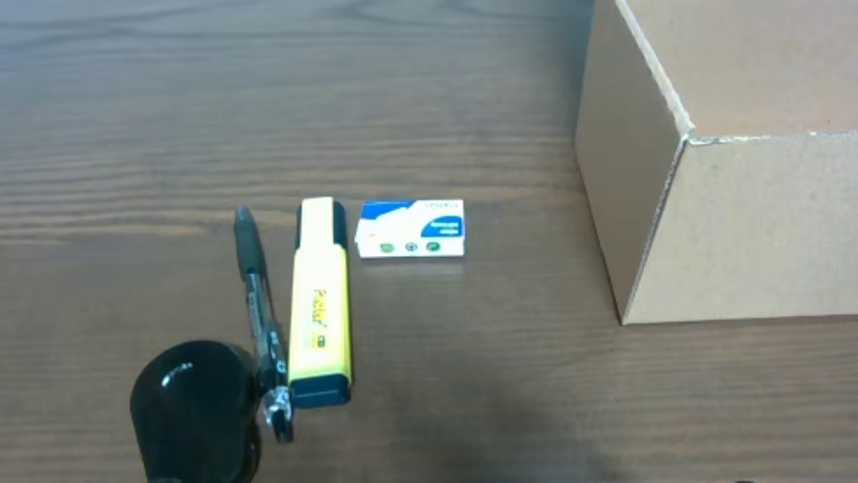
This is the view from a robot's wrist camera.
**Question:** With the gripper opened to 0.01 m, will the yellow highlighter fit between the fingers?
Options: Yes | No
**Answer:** No

